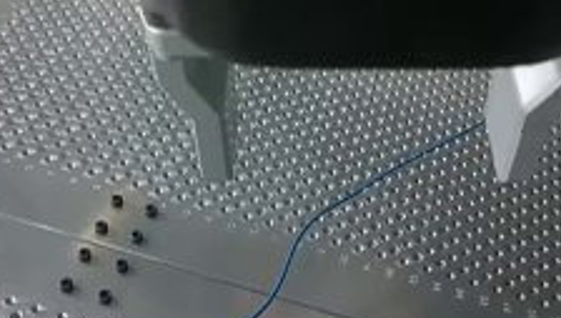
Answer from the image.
If I'm looking through this camera, how far away is point (216,236)? I need it in cm. No need to be exact. Format: JSON

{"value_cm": 64}

Given 30 cm, is point (48,159) nearer the camera than that? Format: JSON

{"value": false}

What distance is point (314,241) from the camera at? I need it in cm. No need to be exact. Format: JSON

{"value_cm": 65}

Estimate the camera's range to point (391,126). I need it in cm. No need to be exact. Format: JSON

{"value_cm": 77}

Point (181,121) is how far from the camera? I need it in cm. No need to be exact. Format: JSON

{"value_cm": 73}

Looking at this photo, is point (231,249) or point (422,161) farther from where the picture was taken? Format: JSON

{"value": "point (422,161)"}

